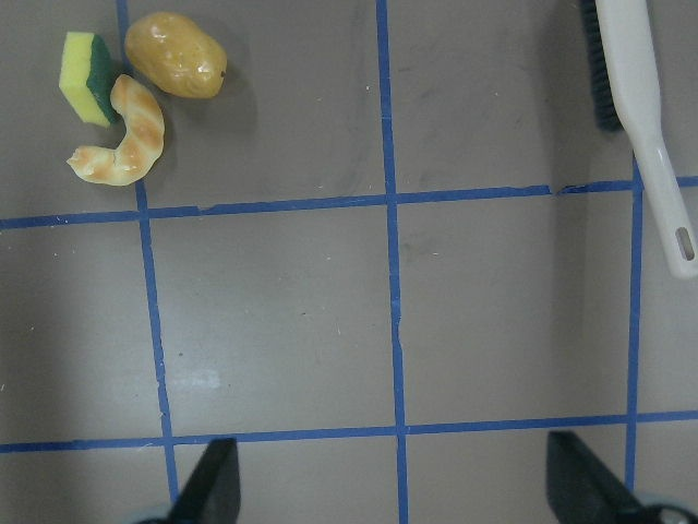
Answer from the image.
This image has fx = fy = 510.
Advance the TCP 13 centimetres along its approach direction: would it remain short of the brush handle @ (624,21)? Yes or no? Yes.
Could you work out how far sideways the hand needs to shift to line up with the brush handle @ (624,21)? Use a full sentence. Taken left-right from the claw, the brush handle @ (624,21) is located 8.3 inches to the right.
